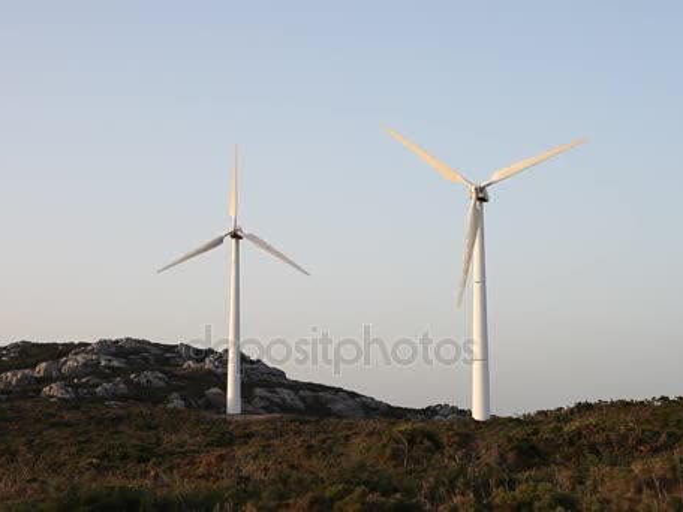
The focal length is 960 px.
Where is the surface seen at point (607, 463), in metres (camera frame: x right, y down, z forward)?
(7.91, 6.17, 28.60)

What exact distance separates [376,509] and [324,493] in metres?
1.85

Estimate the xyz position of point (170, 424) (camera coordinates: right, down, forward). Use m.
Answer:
(-11.62, 11.42, 64.81)

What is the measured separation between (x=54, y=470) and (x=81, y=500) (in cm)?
1958

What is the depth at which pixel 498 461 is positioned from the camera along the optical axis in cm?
3099

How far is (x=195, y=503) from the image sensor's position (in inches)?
759

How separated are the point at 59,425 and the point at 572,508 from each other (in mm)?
53398

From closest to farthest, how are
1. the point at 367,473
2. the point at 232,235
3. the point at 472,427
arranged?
1. the point at 367,473
2. the point at 472,427
3. the point at 232,235

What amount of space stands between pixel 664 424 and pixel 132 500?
2504 cm

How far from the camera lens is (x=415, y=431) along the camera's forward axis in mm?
38222

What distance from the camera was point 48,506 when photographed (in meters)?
19.2

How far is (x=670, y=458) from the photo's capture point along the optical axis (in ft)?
80.2

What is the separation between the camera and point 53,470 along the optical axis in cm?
3785

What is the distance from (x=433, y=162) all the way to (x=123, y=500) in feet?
138

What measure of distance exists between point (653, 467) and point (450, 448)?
1538 centimetres

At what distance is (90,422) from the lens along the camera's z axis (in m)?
65.9

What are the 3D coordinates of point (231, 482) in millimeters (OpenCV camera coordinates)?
(-2561, 5278, 22270)

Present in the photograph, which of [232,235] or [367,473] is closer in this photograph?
[367,473]

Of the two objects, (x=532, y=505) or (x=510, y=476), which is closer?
(x=532, y=505)

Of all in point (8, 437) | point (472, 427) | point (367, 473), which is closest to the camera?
point (367, 473)

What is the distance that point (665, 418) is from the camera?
40715mm

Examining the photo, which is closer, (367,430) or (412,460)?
(412,460)

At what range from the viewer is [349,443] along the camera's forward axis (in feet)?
128
